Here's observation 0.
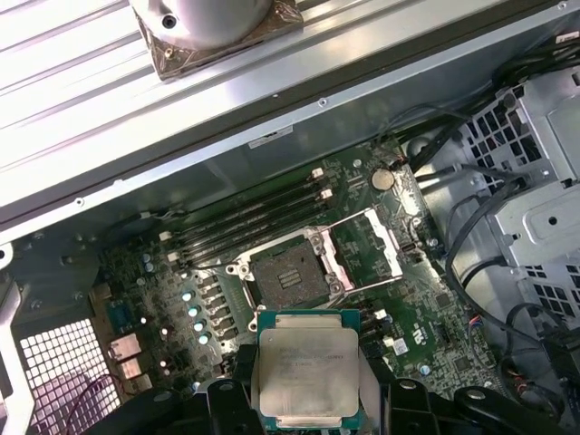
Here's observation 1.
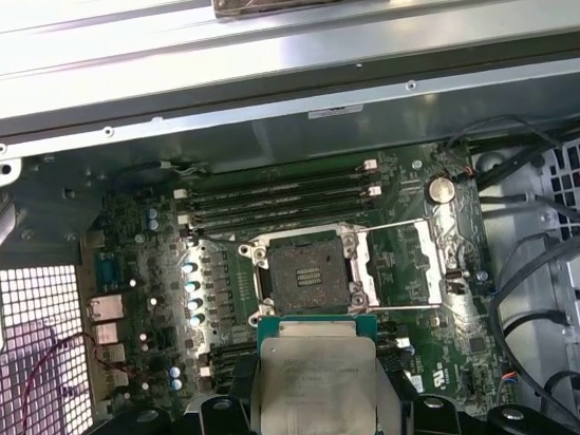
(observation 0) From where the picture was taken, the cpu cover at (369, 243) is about 33.0cm away.
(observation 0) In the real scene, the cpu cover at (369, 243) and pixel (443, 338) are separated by 10.7cm, point to point.
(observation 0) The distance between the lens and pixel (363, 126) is 29.1cm.
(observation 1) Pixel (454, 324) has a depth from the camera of 32.4cm.
